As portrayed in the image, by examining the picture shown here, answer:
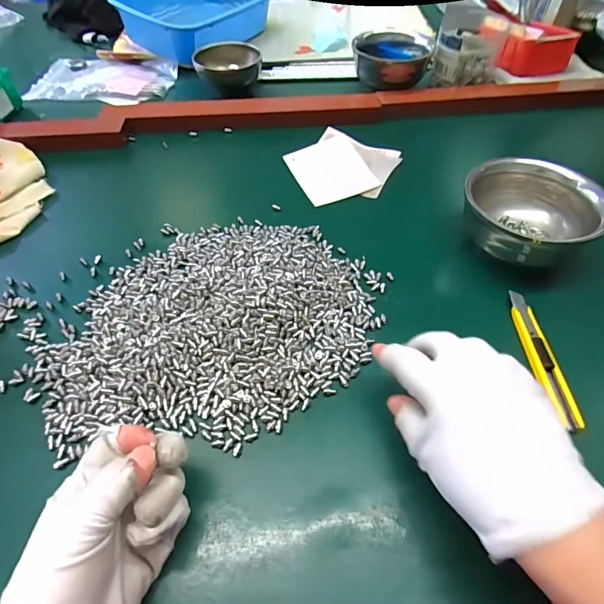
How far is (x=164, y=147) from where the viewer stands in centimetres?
54.9

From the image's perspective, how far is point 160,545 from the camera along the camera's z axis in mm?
232

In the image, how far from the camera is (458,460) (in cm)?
20.8

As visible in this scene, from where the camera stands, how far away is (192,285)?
376mm

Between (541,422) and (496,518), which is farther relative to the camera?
(541,422)

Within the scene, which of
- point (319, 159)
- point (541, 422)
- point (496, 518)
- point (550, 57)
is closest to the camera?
point (496, 518)

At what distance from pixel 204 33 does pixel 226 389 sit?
2.169 feet

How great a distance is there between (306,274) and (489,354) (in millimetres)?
180

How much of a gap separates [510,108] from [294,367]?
56.6 centimetres

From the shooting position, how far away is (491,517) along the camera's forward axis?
0.20 meters

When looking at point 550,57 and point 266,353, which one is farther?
point 550,57

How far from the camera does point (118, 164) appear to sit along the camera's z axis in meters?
0.53

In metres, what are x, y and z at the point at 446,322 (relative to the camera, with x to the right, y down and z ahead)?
(0.160, 0.023, 0.438)

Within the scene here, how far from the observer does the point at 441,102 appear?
61.6cm

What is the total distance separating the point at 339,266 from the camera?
1.301 ft

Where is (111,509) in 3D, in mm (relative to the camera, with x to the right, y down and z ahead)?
(-96, 105, 199)

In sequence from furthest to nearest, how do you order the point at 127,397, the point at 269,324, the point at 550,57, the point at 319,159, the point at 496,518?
1. the point at 550,57
2. the point at 319,159
3. the point at 269,324
4. the point at 127,397
5. the point at 496,518

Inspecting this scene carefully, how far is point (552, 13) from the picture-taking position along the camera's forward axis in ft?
2.22

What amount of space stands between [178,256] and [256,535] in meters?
0.27

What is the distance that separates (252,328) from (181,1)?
799 mm

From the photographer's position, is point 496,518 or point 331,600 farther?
point 331,600

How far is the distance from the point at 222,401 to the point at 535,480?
8.16 inches

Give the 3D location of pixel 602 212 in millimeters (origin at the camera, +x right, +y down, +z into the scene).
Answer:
(273, -81, 358)
